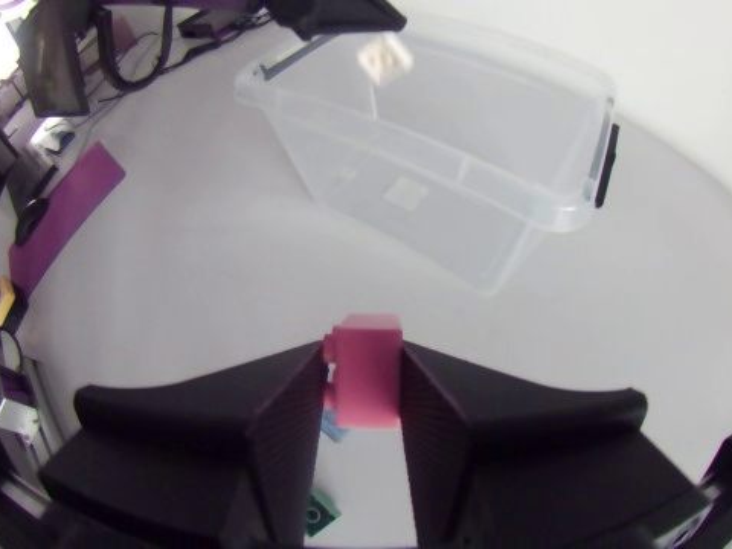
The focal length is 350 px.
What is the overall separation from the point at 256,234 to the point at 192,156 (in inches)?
8.64

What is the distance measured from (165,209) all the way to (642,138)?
74.6 cm

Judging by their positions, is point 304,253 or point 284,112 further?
point 304,253

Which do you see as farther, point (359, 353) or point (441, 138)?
point (441, 138)

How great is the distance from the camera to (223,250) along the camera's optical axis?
38.0 cm

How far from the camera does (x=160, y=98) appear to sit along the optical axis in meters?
0.60

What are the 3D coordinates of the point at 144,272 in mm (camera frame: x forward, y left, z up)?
(382, 286, 0)

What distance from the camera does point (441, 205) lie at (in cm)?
37.1

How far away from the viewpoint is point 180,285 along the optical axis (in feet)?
1.20

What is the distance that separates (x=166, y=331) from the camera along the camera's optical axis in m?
0.34

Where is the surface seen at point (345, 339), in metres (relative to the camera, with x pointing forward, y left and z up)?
(0.097, 0.006, -0.018)

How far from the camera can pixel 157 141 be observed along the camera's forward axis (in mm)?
517

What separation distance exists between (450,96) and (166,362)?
0.42 metres

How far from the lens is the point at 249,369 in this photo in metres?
0.07

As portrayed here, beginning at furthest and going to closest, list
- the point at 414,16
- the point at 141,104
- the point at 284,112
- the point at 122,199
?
the point at 141,104, the point at 122,199, the point at 414,16, the point at 284,112

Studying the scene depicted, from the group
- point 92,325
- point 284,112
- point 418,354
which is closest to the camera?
point 418,354

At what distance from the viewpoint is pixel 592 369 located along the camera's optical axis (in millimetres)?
270

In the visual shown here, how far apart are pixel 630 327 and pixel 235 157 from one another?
541 mm

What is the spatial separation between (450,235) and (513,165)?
10.9 cm

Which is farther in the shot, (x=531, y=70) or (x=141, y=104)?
(x=141, y=104)

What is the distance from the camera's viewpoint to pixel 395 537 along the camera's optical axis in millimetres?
230

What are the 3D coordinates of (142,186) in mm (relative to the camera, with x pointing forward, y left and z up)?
(462, 360, 136)

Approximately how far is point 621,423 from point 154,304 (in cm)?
43.2
